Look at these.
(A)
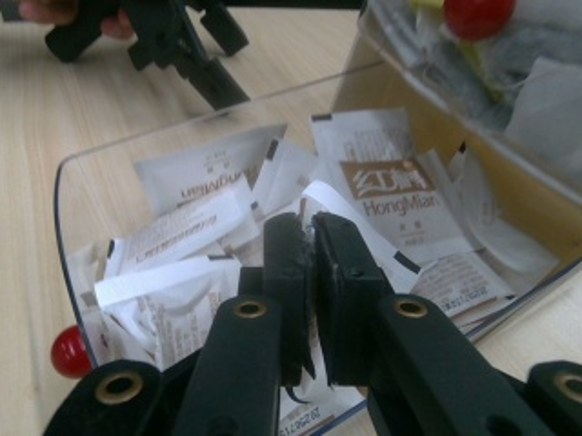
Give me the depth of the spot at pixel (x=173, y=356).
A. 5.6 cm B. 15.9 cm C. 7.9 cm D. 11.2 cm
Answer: D
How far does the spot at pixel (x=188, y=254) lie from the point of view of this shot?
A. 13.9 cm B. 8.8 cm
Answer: A
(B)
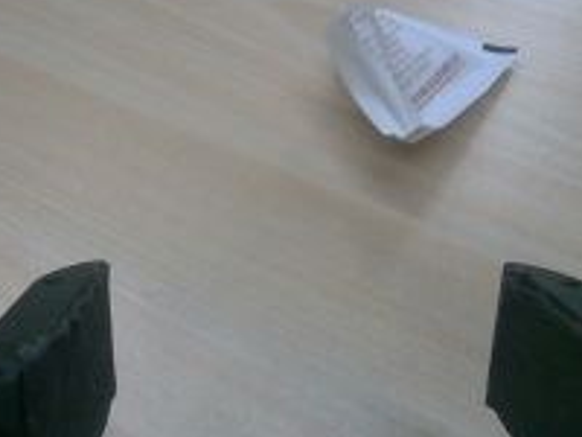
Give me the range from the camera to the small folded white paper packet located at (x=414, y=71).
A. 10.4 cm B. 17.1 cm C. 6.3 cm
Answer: B
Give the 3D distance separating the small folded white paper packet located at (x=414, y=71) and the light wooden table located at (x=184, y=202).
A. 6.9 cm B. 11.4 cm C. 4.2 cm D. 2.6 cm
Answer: A
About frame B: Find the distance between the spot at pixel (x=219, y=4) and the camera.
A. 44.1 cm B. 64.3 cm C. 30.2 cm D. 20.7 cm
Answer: D
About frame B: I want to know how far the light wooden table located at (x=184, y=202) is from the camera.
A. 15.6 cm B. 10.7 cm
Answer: A
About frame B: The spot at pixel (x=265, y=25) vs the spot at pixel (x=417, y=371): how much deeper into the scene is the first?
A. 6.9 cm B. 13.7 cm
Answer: A
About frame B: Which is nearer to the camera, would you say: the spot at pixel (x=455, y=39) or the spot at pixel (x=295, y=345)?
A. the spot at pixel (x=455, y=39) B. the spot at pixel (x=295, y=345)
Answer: B
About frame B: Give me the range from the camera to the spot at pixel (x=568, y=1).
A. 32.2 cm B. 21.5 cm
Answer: B
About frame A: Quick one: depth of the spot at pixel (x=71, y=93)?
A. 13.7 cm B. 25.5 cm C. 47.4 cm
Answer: B
